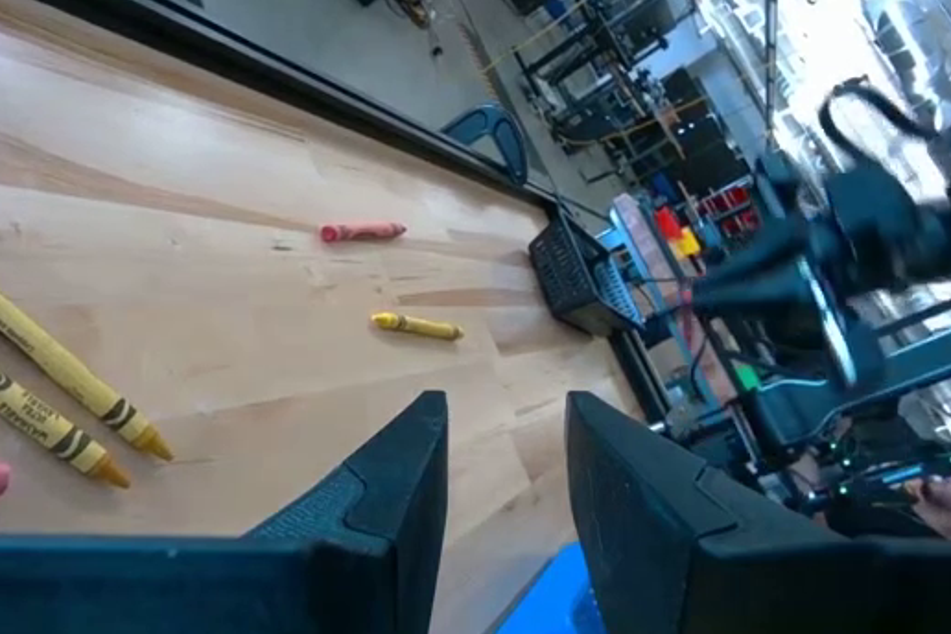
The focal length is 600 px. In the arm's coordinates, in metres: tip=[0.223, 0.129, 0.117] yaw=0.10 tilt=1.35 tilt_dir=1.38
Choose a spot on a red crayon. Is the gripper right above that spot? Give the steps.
Red crayon: pixel (365, 231)
Where the gripper would land: (111, 618)
Error right in the image ≈ 0.047 m
Error up in the image ≈ 0.247 m
Image right, in the arm's axes = (cos(yaw), sin(yaw)) = (cos(0.10), sin(0.10)) = (0.995, 0.100)
Image up, in the arm's axes = (-sin(yaw), cos(yaw)) = (-0.100, 0.995)
Move = error right × image right + error up × image up = 0.047 × (0.995, 0.100) + 0.247 × (-0.100, 0.995) = (0.022, 0.250) m
New position = tip + move = (0.223, 0.129) + (0.022, 0.250) = (0.245, 0.379) m
Length of the move = √(0.022² + 0.250²) = 0.251 m
Lined up (within 0.02 m)? 0.251 ≥ 0.02, so no
